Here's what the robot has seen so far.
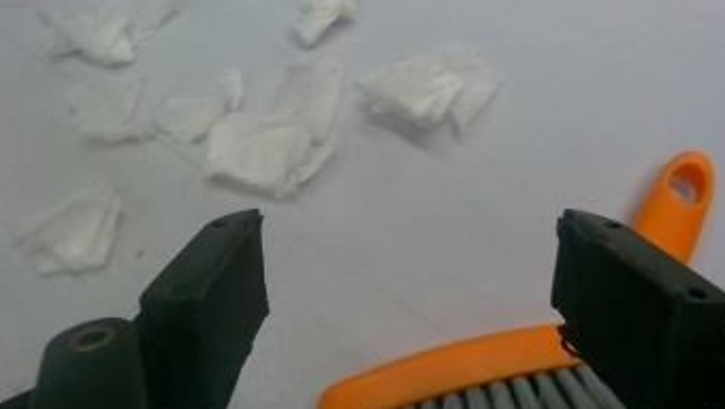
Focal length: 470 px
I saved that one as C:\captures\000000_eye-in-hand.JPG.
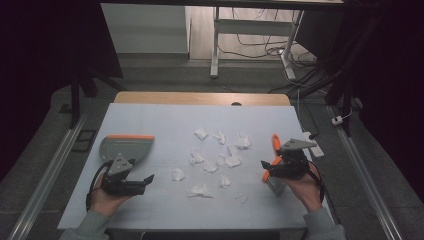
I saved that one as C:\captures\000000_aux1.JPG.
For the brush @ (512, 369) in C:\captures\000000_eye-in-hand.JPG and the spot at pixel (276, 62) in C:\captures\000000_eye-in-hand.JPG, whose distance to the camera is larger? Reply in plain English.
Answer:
It would be the spot at pixel (276, 62) in C:\captures\000000_eye-in-hand.JPG.
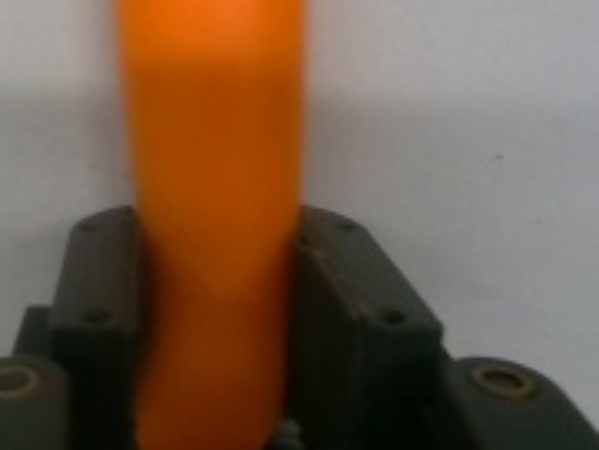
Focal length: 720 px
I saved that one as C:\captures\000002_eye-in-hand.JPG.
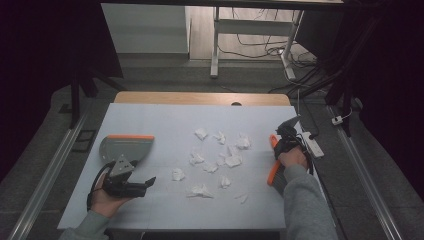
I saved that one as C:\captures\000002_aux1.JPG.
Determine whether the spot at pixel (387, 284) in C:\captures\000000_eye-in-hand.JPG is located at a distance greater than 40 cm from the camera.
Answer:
nope
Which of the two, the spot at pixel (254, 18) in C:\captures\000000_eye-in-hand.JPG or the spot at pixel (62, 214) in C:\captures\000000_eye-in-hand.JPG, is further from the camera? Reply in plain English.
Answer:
The spot at pixel (254, 18) in C:\captures\000000_eye-in-hand.JPG is further away.
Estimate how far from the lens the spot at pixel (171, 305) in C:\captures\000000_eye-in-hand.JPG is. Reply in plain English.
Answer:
Its depth is about 6.7 cm.
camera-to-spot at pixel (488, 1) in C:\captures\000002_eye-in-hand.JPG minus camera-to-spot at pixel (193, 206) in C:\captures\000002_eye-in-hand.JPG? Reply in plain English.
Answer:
by 2.9 cm
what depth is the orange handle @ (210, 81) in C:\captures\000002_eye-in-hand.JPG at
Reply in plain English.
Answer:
7.8 cm from the camera.
